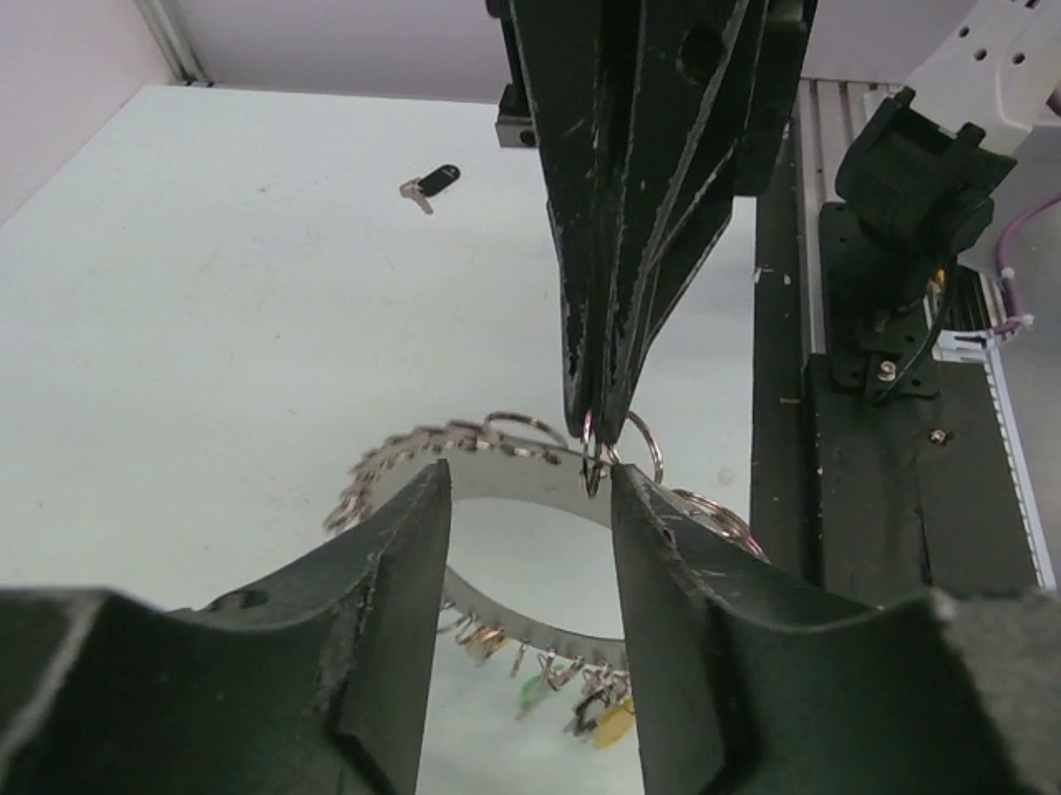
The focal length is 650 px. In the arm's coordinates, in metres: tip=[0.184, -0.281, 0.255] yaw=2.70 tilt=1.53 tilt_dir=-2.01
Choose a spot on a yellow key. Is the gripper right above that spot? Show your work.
Yellow key: at (617, 721)
Where the gripper would land: (563, 707)
Error right in the picture ~ 0.027 m
Error up in the picture ~ -0.007 m
Picture right, in the arm's axes = (cos(yaw), sin(yaw)) = (cos(2.70), sin(2.70)) = (-0.904, 0.427)
Picture up, in the arm's axes = (-sin(yaw), cos(yaw)) = (-0.427, -0.904)
Move = error right * picture right + error up * picture up = 0.027 * (-0.904, 0.427) + (-0.007) * (-0.427, -0.904) = (-0.021, 0.018) m
New position = tip + move = (0.184, -0.281) + (-0.021, 0.018) = (0.163, -0.263) m
Length of the move = sqrt((-0.021)**2 + 0.018**2) = 0.028 m
Lined up (within 0.02 m)? 0.028 >= 0.02, so no
